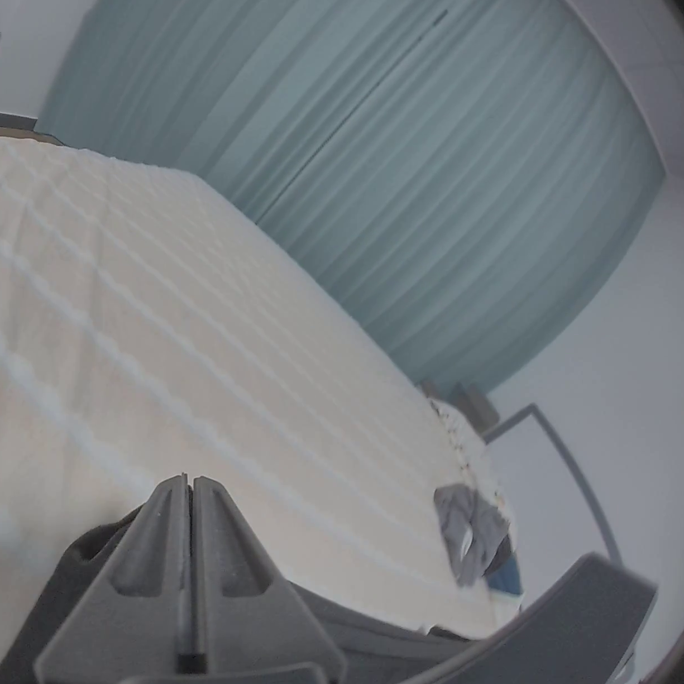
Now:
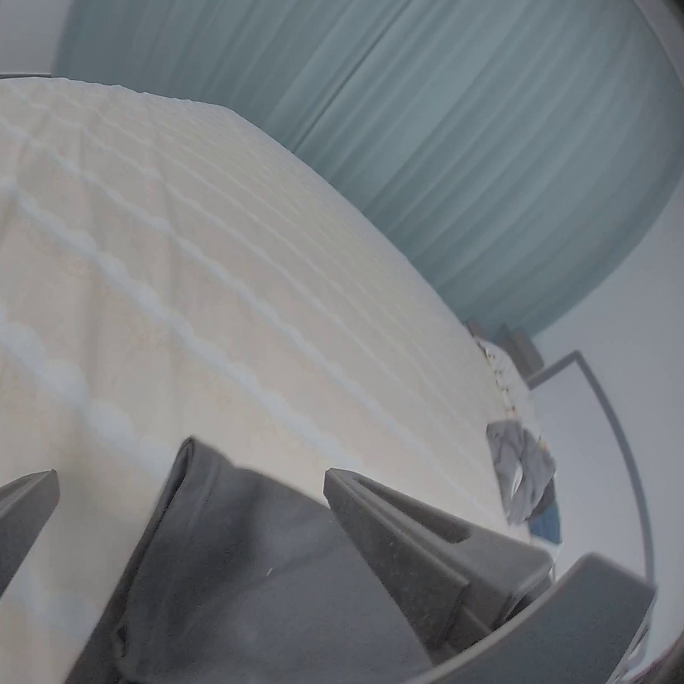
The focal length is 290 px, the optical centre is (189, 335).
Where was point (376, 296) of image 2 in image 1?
[314, 373]
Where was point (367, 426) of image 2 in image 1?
[278, 521]
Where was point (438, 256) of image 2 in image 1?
[392, 319]
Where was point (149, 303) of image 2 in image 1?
[51, 406]
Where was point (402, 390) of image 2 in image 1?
[329, 474]
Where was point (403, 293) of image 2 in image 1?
[348, 364]
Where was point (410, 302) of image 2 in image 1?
[354, 373]
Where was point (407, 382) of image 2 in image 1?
[337, 465]
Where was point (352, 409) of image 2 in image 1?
[262, 504]
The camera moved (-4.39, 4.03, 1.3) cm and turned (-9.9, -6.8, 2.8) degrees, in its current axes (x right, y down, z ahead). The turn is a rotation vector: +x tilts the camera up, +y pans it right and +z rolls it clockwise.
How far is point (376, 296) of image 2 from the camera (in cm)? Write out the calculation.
Match in image 1: (314, 373)
Lens distortion: too large to triangulate
Depth by eye ≈ 43.3 cm
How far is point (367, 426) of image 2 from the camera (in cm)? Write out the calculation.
Match in image 1: (278, 521)
Lens distortion: too large to triangulate
Depth by eye ≈ 22.9 cm
